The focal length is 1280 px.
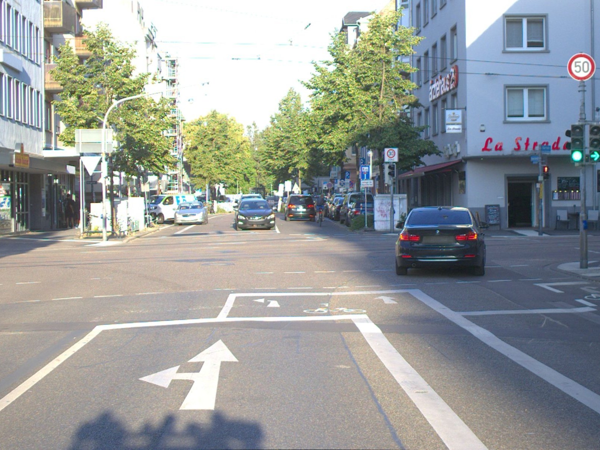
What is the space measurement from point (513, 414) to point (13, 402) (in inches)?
150

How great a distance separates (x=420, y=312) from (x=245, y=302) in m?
2.82

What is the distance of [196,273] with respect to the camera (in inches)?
1002

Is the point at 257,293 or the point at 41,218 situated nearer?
the point at 257,293

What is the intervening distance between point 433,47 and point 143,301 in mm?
54883

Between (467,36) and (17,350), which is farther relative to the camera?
(467,36)

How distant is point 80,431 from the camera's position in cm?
861

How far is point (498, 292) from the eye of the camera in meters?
21.3

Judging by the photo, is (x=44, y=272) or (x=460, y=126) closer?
(x=44, y=272)

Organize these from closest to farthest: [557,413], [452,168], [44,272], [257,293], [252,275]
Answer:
[557,413]
[257,293]
[252,275]
[44,272]
[452,168]

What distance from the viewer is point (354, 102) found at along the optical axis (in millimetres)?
59941

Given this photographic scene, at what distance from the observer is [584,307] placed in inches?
752

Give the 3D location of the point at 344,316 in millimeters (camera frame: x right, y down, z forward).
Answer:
(591, 1199, 16998)

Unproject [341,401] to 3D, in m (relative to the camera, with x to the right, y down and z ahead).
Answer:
(0.32, 1.33, 9.74)

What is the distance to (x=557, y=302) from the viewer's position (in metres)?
19.8

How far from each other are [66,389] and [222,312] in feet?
22.0

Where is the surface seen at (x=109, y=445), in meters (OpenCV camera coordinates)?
(-1.17, 1.35, 7.92)

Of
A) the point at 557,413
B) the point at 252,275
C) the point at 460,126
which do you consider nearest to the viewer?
the point at 557,413

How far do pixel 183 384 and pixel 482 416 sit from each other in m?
2.69

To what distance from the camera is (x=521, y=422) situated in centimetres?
902

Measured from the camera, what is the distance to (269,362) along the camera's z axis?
1209 cm

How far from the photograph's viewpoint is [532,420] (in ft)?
29.7

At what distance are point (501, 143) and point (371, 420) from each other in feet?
159
